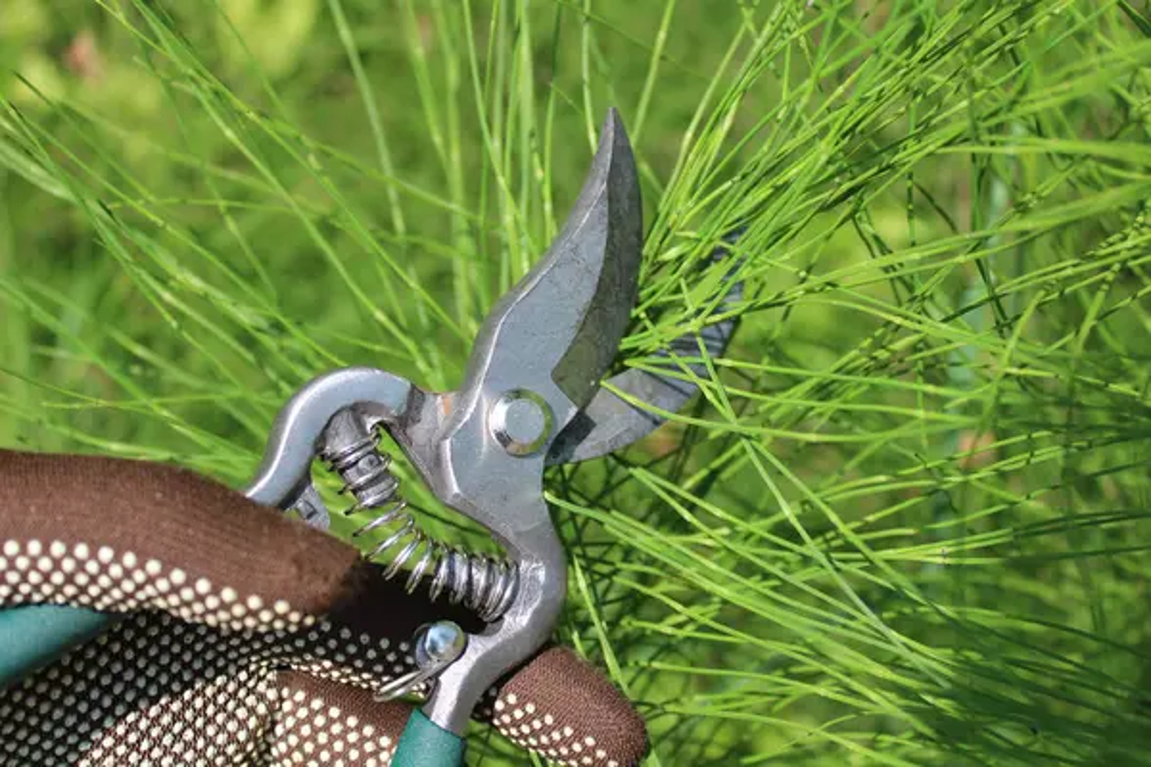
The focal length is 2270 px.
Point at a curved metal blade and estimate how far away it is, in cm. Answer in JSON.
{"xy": [570, 290], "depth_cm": 41.9}
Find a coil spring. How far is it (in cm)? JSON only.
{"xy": [436, 555], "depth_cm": 41.5}
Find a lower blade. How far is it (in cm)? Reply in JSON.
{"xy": [647, 390], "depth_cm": 44.2}
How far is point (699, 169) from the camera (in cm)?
44.8
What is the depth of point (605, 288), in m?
0.423
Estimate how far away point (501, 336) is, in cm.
41.7
